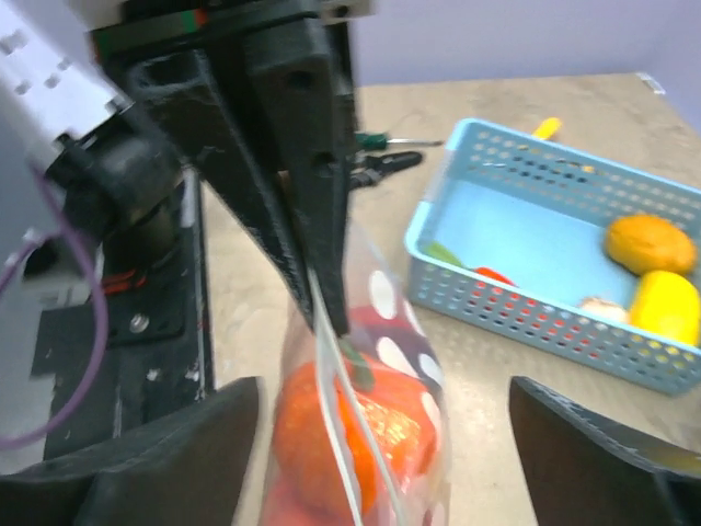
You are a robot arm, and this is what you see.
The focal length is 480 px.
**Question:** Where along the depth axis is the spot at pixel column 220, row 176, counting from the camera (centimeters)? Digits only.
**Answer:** 15.4

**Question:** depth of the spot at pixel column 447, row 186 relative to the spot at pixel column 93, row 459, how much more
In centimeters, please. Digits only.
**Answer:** 43.6

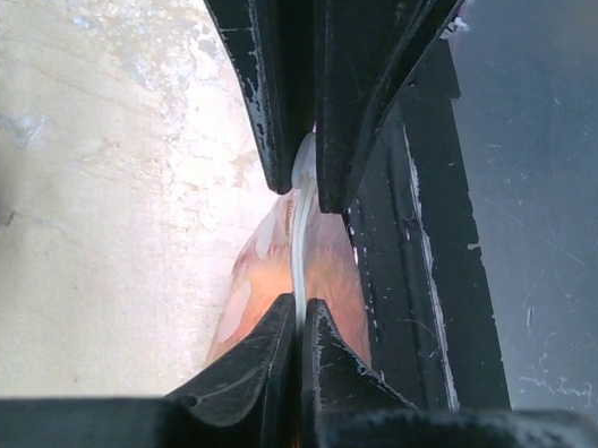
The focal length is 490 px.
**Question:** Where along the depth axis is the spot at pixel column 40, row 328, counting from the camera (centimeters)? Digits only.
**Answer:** 37.0

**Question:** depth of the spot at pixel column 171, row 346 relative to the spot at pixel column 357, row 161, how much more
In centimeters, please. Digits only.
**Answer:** 26.6

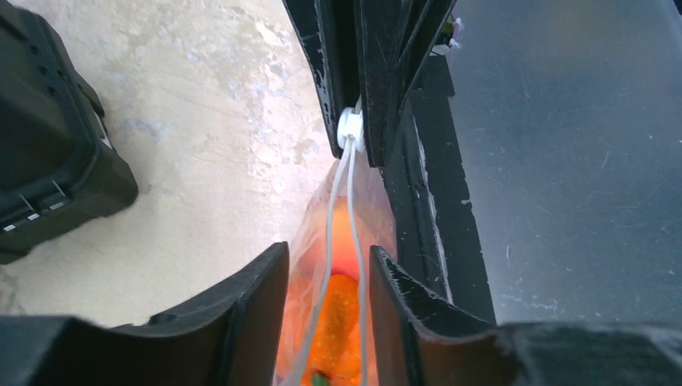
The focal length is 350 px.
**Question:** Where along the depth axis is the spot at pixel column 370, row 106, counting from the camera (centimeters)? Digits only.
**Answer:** 11.7

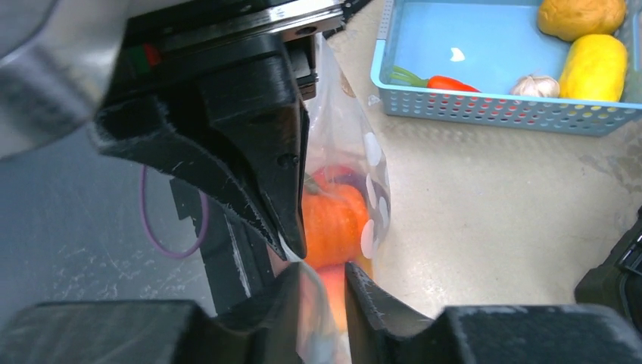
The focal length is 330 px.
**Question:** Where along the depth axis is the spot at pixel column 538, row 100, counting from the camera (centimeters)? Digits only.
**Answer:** 33.7

